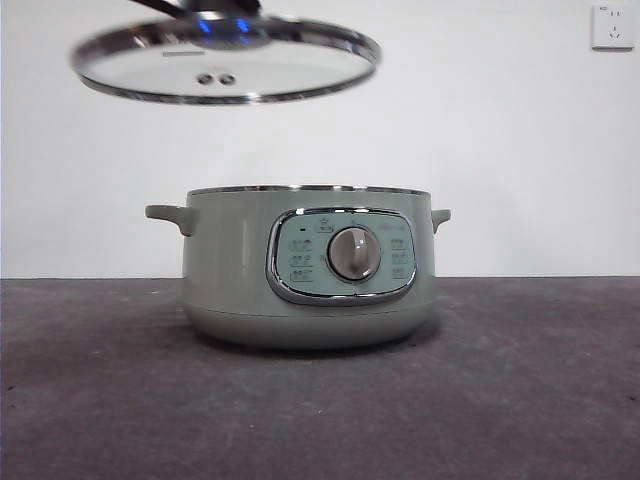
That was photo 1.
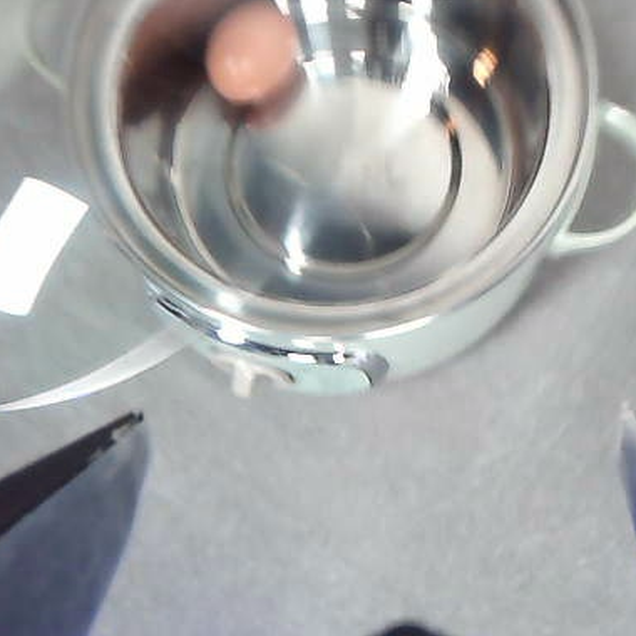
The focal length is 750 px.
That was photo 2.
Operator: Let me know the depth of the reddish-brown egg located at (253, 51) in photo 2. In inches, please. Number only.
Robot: 15.6
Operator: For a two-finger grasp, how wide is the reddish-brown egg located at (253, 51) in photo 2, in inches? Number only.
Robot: 2.2
